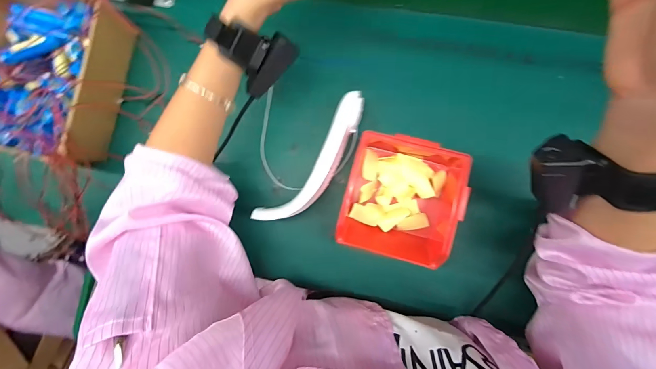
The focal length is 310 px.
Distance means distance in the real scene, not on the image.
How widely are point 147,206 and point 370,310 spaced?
0.230 meters

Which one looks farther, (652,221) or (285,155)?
(285,155)

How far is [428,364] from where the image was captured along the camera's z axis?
10.48 inches

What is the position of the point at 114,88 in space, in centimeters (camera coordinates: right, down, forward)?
(-29.5, -13.4, 42.6)

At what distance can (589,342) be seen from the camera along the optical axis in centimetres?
25.4

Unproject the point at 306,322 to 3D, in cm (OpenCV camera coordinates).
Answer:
(-1.9, 12.5, 27.7)

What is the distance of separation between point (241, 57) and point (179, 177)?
127mm

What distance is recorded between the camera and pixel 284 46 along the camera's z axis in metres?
0.321

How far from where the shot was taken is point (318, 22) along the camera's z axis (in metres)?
0.418

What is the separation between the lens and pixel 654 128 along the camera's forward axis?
0.192 metres

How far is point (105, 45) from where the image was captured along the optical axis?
392mm

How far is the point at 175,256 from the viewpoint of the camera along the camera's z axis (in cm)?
25.4

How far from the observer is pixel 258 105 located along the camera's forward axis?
0.417 metres

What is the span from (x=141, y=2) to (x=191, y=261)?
0.407 metres

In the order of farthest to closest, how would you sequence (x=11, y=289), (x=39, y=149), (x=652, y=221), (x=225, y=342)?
1. (x=11, y=289)
2. (x=39, y=149)
3. (x=652, y=221)
4. (x=225, y=342)

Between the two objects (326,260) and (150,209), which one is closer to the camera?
(150,209)

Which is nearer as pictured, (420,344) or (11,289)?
(420,344)

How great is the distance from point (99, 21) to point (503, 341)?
562mm

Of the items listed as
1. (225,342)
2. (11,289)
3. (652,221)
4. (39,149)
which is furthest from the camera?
(11,289)

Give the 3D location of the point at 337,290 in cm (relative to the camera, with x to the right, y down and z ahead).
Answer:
(1.2, 13.5, 39.1)

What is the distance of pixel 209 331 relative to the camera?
0.196 m

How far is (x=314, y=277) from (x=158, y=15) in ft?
1.390

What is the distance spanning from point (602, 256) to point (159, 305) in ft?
1.198
